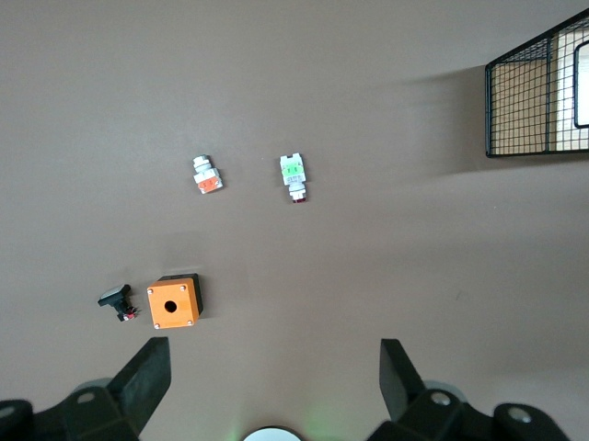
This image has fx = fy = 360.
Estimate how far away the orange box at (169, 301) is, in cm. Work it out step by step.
Physical size ≈ 8.7 cm
Edge pixels: (150, 304), (201, 298)
Apparent size = √((201 - 150)² + (304 - 298)²) = 51 px
Distance = focal length × physical size / apparent size = 360 × 8.7 / 51 = 61.4 cm
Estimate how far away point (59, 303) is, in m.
0.68
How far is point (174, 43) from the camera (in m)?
0.60
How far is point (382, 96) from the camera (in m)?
0.61
